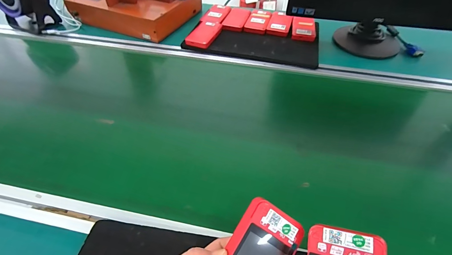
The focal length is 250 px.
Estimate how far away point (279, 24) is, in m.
0.72
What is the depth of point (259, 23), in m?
0.72
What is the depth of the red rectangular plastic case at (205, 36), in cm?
67.6
